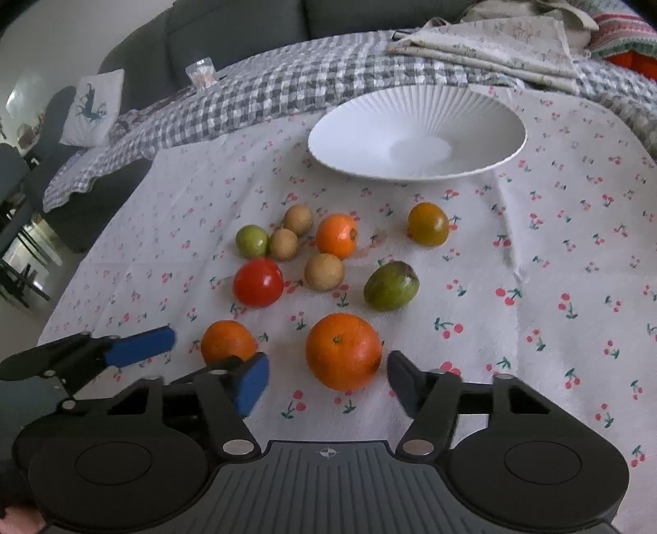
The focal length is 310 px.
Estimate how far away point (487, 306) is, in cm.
16.8
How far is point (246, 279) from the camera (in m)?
0.207
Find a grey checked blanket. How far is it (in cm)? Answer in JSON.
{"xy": [320, 73], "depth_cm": 40.4}
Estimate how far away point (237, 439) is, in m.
0.059
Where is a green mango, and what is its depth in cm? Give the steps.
Position in the image: (393, 284)
Opposite edges: (367, 303), (414, 271)
Size in pixels = √((414 − 367)² + (303 − 271)²) = 57 px
Actual size ≈ 3.3 cm
Distance from the camera = focal length × actual size ÷ size in pixels = 310 × 3.3 ÷ 57 = 17.9 cm
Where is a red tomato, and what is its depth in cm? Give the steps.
Position in the image: (258, 279)
Opposite edges: (258, 257), (258, 307)
Size in pixels = 307 − 257 = 50 px
Actual size ≈ 3.5 cm
Distance from the camera = focal length × actual size ÷ size in pixels = 310 × 3.5 ÷ 50 = 21.7 cm
